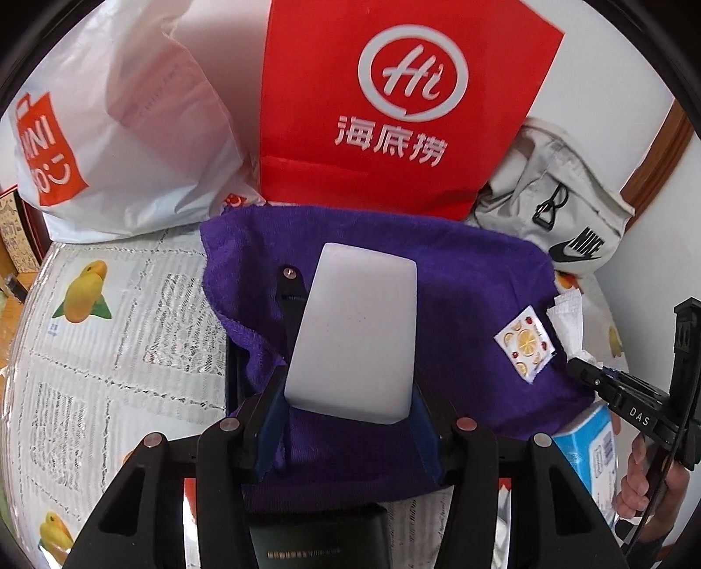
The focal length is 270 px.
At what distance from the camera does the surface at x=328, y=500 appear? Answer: Approximately 104 mm.
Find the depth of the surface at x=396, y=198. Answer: I'd say 246 mm.
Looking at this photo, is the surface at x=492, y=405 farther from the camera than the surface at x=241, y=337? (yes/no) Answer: Yes
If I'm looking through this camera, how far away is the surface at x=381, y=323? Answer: Around 115 mm.
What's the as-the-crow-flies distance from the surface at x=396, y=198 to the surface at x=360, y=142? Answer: They're about 70 mm apart.
